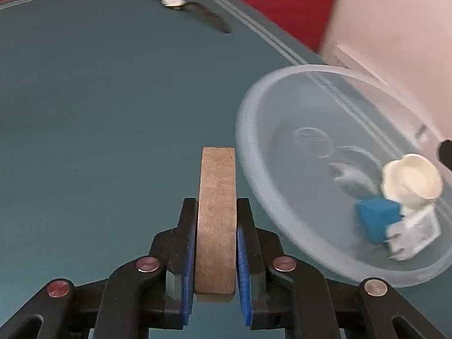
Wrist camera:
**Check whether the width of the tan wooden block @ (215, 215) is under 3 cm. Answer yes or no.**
Yes

